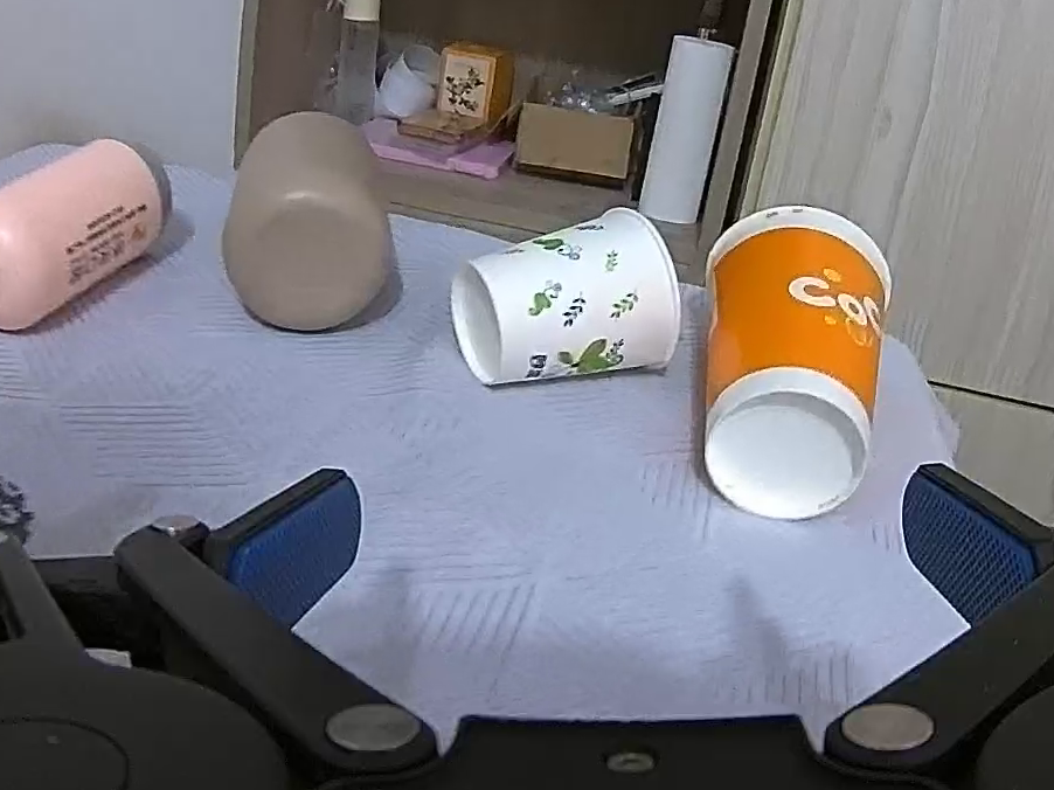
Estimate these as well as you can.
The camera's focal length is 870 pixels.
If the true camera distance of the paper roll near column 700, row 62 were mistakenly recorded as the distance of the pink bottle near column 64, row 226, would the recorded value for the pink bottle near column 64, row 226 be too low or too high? too high
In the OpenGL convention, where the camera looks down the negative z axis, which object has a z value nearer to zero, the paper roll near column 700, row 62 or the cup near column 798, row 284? the cup
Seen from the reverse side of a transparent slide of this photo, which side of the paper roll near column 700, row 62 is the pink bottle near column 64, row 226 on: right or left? right
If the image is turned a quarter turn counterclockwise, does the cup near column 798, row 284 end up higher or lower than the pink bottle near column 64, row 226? higher
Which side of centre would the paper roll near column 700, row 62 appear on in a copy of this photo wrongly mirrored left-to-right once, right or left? left
